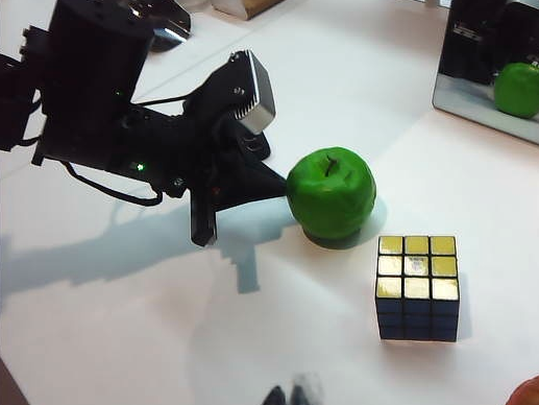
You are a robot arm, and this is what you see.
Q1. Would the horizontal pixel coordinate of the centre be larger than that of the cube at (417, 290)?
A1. no

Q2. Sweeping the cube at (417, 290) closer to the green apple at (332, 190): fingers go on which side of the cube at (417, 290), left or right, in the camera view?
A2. right

